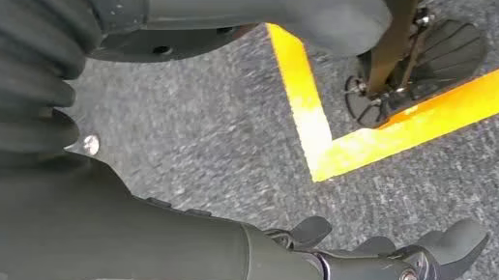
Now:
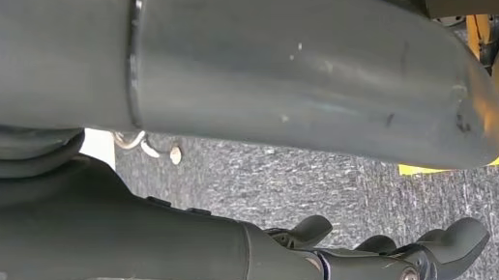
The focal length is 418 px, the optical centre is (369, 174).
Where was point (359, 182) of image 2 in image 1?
[276, 199]
